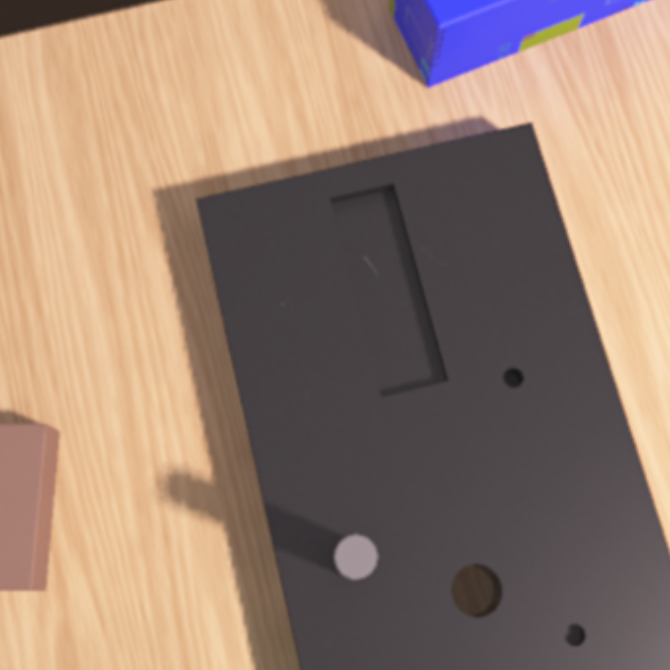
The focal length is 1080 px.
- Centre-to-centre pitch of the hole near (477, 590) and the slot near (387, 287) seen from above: 10 cm
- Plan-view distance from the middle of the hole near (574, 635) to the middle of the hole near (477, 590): 3 cm
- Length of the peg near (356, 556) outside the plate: 4 cm
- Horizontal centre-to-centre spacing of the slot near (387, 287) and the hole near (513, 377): 5 cm
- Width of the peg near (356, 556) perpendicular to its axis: 1 cm
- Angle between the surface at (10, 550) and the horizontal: 0 degrees
